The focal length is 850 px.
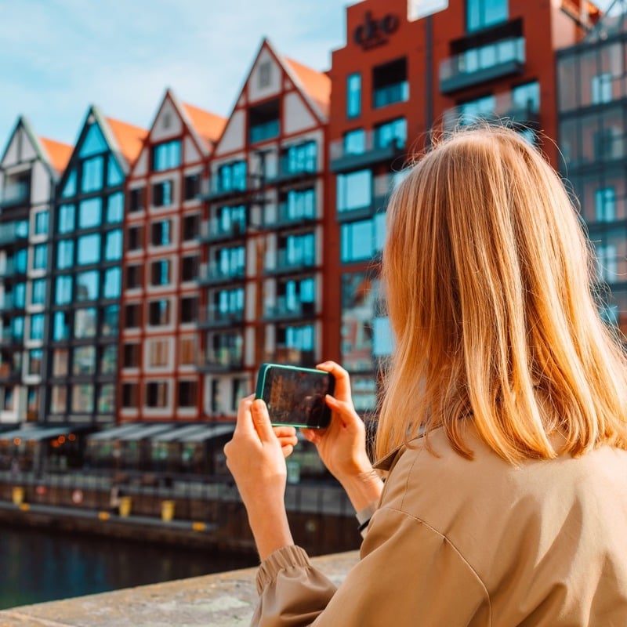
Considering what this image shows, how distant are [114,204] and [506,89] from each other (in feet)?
78.1

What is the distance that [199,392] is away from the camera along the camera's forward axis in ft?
133

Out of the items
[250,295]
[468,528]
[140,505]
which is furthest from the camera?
[250,295]

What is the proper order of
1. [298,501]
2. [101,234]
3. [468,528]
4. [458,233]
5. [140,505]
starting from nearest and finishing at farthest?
[468,528], [458,233], [298,501], [140,505], [101,234]

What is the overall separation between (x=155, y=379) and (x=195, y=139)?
12.3m

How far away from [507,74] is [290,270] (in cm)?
1237

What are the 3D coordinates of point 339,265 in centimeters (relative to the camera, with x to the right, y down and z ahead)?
(110, -201, 3559)

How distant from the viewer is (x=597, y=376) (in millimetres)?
1522

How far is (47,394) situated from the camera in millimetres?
47500

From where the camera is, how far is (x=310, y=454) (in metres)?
33.8

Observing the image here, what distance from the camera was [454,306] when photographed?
1.54 metres

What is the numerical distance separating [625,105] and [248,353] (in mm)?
19386

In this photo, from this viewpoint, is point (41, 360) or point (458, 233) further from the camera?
point (41, 360)

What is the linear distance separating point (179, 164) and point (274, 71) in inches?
284

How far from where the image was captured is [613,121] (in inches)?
1101

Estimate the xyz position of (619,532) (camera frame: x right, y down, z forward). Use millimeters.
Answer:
(480, 343, 1335)

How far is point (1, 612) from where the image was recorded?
278 cm

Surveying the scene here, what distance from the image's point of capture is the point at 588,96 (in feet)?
94.4

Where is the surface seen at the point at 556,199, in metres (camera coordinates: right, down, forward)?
(0.47, -0.22, 1.63)

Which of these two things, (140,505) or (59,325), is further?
(59,325)

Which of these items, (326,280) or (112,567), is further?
(326,280)

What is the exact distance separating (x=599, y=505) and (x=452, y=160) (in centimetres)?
68

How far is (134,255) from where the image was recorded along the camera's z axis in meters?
44.9
